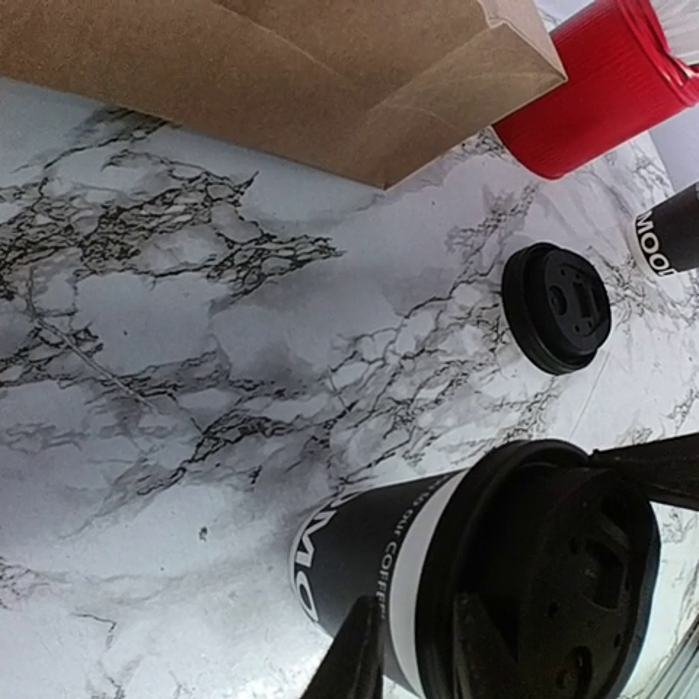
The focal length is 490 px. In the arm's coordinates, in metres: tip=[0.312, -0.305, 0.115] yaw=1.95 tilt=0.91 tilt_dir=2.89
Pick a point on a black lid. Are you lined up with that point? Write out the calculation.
Black lid: pixel (557, 305)
Where the gripper would land if it went straight down: (416, 614)
Offset right in the image: about 0.179 m
Offset up in the image: about 0.136 m
Image right, in the arm's axes = (cos(yaw), sin(yaw)) = (cos(1.95), sin(1.95)) = (-0.370, 0.929)
Image up, in the arm's axes = (-sin(yaw), cos(yaw)) = (-0.929, -0.370)
Move = offset right * image right + offset up * image up = 0.179 * (-0.370, 0.929) + 0.136 * (-0.929, -0.370) = (-0.193, 0.116) m
Target = tip + move = (0.312, -0.305) + (-0.193, 0.116) = (0.119, -0.189) m
Length of the move = sqrt((-0.193)^2 + 0.116^2) = 0.225 m
Lined up (within 0.02 m)? 0.225 >= 0.02, so no
